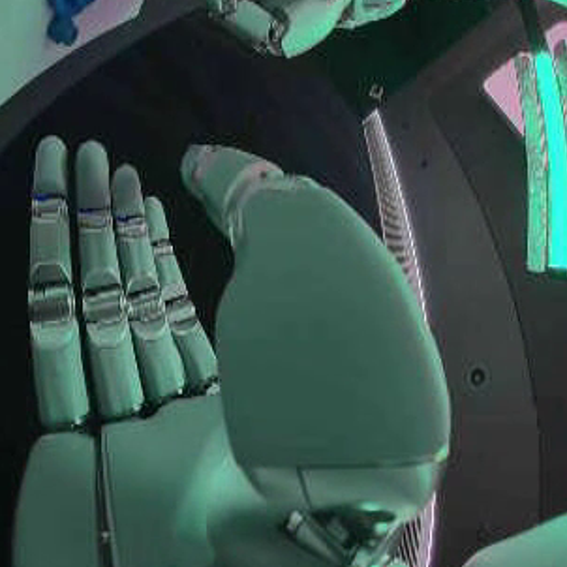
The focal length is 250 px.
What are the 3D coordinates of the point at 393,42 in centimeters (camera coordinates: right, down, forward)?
(128.6, -196.6, 210.0)

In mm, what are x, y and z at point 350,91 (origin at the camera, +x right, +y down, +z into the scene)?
(840, -1722, 2543)

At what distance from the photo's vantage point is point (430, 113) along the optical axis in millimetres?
2046

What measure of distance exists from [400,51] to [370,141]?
89.5 cm

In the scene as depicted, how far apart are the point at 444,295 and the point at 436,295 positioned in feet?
0.190

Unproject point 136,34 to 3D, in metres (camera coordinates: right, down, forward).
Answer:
(-0.219, -0.314, 0.268)

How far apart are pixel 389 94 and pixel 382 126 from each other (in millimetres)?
369

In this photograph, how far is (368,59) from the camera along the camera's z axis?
2.270 metres

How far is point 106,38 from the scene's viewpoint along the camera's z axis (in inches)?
8.24

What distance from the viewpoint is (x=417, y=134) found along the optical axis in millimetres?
2134

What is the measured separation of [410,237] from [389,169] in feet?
2.236

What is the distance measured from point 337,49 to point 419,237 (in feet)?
5.849

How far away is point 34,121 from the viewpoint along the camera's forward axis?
147mm

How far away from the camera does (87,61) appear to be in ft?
0.634

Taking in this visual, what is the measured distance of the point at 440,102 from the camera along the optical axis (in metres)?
1.969

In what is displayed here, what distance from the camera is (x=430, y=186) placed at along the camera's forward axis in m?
1.937

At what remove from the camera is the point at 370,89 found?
8.198ft

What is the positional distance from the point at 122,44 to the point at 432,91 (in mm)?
2807
